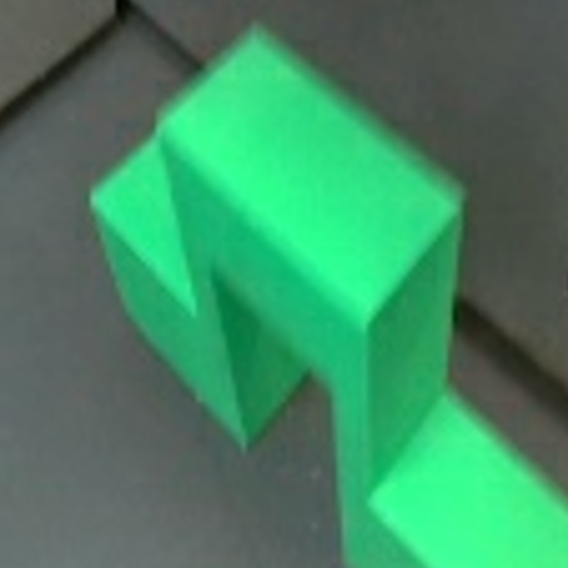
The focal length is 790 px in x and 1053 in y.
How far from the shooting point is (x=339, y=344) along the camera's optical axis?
159 mm

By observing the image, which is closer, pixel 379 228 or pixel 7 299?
pixel 379 228

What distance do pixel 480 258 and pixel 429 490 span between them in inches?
3.21

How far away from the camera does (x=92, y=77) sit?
0.333m

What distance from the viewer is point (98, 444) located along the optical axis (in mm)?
256

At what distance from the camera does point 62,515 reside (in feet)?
0.808

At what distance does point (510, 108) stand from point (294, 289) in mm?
116

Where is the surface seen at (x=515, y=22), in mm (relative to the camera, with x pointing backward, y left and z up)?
(-244, -74, 63)

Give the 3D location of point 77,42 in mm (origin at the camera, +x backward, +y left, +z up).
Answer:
(-335, 84, 75)

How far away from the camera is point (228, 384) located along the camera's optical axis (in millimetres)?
230

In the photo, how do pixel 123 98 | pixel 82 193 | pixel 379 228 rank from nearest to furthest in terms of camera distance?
pixel 379 228, pixel 82 193, pixel 123 98

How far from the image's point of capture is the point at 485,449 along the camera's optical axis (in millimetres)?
192

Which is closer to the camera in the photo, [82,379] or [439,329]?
[439,329]

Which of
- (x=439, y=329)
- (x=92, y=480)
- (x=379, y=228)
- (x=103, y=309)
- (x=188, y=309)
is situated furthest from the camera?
(x=103, y=309)

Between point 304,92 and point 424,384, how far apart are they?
0.059 meters

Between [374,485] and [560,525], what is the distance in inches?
1.76

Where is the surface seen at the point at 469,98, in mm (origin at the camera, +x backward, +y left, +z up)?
(-253, -61, 46)

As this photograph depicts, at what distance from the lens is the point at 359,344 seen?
152 millimetres

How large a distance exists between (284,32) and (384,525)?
6.28 inches

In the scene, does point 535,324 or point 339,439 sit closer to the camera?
point 339,439

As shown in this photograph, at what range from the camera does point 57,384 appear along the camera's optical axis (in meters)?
0.268

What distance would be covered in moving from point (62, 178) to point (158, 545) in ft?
0.399

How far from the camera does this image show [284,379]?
9.76 inches
